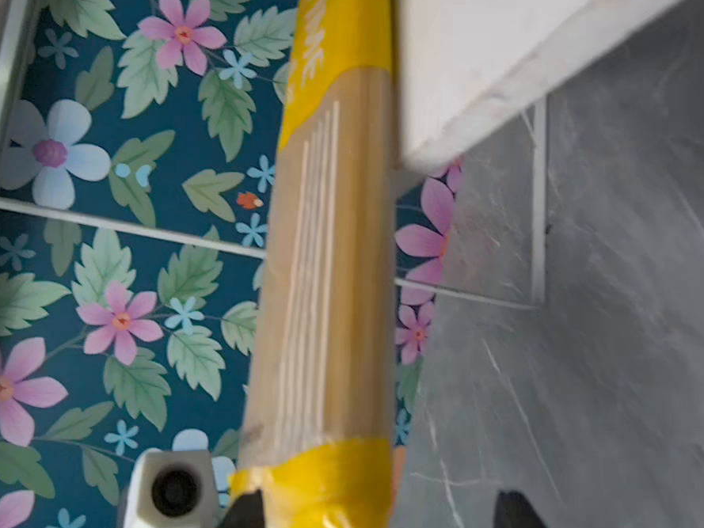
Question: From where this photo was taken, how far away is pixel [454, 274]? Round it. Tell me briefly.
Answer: Estimated at 0.45 m.

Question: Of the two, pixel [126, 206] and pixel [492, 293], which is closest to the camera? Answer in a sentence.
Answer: The closer one is pixel [492, 293].

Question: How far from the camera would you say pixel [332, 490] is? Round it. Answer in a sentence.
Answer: I'd estimate 0.12 m.

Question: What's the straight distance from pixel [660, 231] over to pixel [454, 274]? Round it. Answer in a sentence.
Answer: That's roughly 0.21 m.

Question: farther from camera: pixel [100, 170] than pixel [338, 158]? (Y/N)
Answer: Y.

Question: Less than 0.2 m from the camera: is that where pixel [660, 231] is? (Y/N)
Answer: N.

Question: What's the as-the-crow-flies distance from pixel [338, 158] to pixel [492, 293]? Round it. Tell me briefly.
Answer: 0.27 m or so.

